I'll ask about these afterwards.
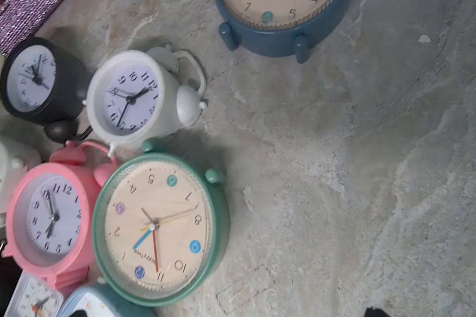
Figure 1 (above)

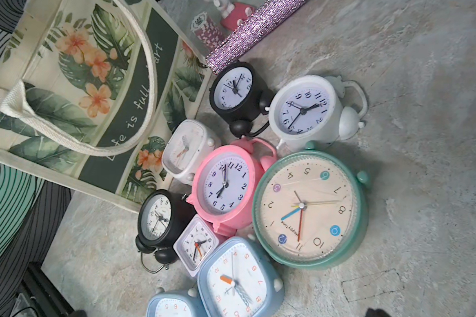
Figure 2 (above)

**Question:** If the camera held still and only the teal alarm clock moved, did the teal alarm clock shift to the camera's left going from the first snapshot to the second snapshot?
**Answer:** no

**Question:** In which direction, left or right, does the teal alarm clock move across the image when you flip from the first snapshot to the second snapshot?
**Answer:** right

